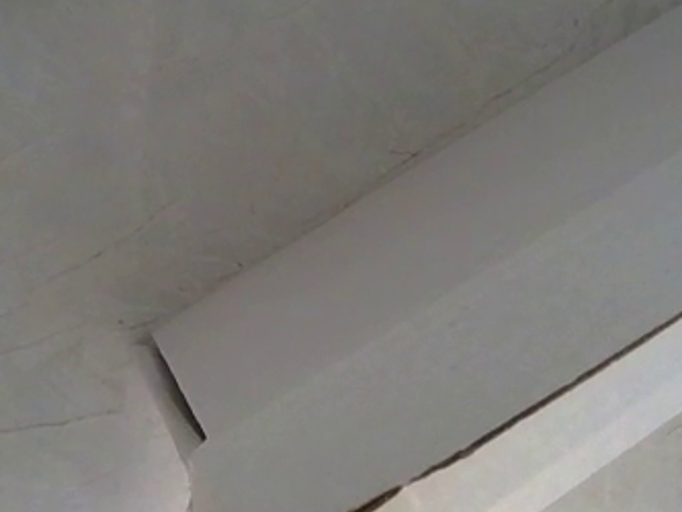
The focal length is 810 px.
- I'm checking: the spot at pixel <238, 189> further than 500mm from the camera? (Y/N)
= N.
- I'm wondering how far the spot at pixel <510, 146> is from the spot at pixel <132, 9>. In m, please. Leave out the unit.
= 0.105
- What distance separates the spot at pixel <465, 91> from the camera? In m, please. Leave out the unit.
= 0.248
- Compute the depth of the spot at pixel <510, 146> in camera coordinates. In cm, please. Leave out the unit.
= 21.5
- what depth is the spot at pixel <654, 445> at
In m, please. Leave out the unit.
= 0.287
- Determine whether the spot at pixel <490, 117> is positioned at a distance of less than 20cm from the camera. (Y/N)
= N.
